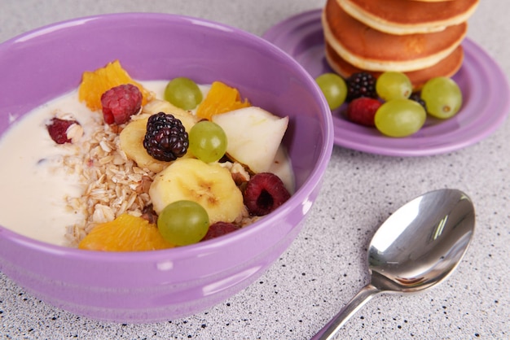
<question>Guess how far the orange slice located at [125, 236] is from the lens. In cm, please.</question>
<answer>That's 33.1 cm.</answer>
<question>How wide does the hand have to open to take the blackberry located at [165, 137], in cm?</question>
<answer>Close to 1.9 cm.</answer>
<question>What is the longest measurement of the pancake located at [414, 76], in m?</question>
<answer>Around 0.076 m long.</answer>
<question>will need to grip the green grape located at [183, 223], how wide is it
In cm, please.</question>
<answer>Looks like 2.0 cm.</answer>
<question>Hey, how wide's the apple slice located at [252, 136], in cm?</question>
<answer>Approximately 2.7 cm.</answer>
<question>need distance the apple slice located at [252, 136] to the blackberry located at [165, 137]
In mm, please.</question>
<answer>~46 mm</answer>
